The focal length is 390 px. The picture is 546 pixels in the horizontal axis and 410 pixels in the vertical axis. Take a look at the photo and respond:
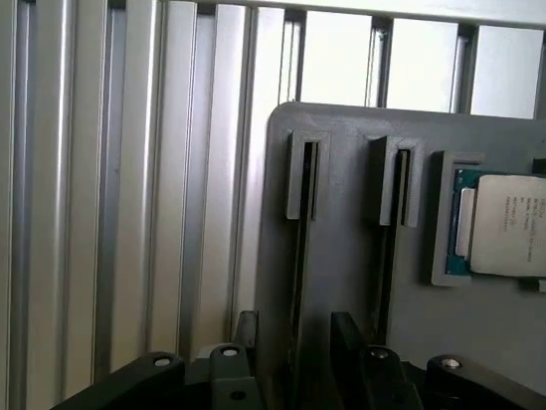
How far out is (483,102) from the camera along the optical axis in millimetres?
184

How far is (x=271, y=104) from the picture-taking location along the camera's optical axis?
181 mm

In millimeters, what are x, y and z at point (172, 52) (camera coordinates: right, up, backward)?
(-46, 70, -180)

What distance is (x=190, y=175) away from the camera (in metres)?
0.184

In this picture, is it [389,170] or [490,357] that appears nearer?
[389,170]

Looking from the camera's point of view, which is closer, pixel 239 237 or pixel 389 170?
pixel 389 170

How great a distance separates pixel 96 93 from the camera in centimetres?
17.9

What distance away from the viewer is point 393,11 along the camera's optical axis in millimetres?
181

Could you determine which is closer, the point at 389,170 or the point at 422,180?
the point at 389,170

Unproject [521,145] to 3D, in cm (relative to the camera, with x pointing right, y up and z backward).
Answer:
(11.2, 2.7, -17.7)

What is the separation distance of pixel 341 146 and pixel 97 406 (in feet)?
0.441

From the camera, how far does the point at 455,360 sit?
10.3cm

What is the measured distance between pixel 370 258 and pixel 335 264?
0.63 inches

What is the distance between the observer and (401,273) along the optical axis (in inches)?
6.98

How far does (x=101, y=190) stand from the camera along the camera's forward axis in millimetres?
183

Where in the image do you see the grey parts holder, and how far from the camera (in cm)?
(344, 216), 17.6 cm

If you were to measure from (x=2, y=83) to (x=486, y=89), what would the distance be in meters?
0.225
